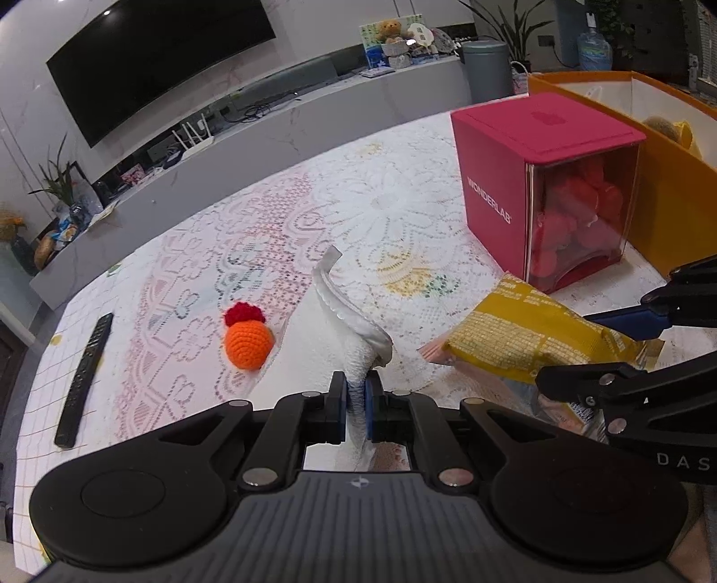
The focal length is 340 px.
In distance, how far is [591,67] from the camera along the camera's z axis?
4.763ft

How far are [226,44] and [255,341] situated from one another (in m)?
1.676

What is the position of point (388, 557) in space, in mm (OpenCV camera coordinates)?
(5, 40, 41)

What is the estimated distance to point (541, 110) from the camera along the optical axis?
0.198 m

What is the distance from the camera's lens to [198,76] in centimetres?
130.0

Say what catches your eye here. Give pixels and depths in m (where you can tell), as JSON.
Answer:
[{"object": "white sock", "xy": [354, 323], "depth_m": 0.151}, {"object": "black remote", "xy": [85, 381], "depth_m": 0.320}, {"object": "orange crocheted ball", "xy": [248, 343], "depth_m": 0.244}, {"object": "lace-covered table", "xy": [381, 189]}]

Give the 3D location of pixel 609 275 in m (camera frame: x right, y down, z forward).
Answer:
(0.208, -0.020, 0.220)

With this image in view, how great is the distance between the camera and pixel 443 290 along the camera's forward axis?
0.865 ft

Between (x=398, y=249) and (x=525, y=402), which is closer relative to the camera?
(x=525, y=402)

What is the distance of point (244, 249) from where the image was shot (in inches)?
15.59

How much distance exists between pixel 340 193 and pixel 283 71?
155.5 cm

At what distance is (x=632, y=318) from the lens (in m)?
0.132

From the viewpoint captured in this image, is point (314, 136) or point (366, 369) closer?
point (366, 369)

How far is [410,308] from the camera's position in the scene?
0.857 feet

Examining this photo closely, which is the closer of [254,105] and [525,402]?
[525,402]

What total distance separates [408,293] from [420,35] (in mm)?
1799

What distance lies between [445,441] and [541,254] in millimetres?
180

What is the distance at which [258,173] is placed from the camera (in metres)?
1.560
